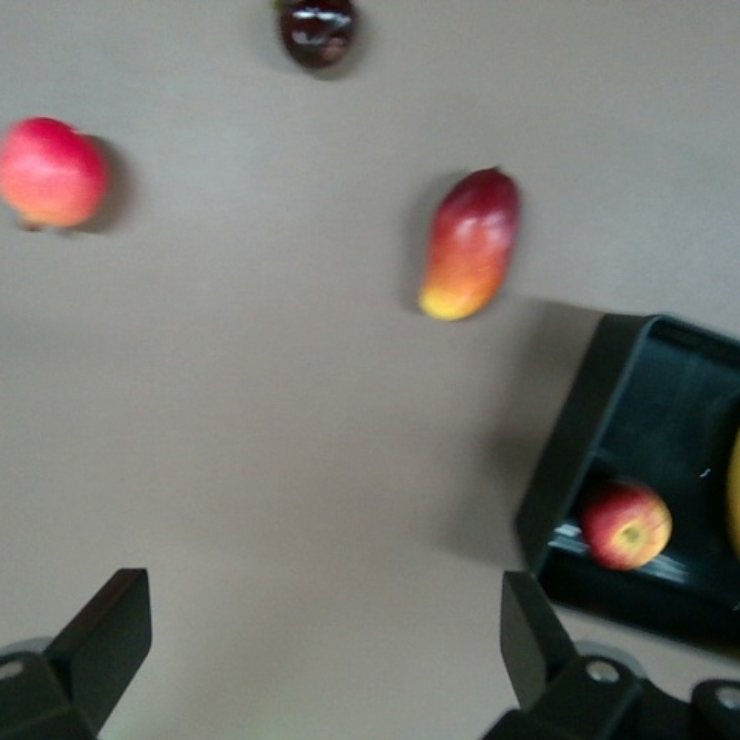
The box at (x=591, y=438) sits 13.5 inches from the gripper's fingertips.
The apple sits 15.8 inches from the gripper's fingertips.
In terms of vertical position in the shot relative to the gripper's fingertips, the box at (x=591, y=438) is further up.
